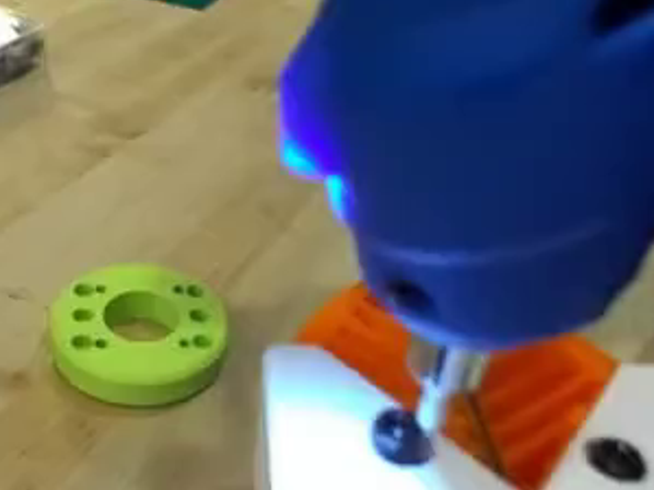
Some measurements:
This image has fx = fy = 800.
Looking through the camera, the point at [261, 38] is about 81.0 centimeters away.
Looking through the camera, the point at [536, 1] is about 7.1 centimeters away.
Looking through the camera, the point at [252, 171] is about 58.2 centimeters away.
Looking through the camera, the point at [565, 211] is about 8.3 centimeters away.
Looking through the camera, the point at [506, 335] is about 10.0 centimeters away.
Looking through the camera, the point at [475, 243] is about 8.7 centimeters away.
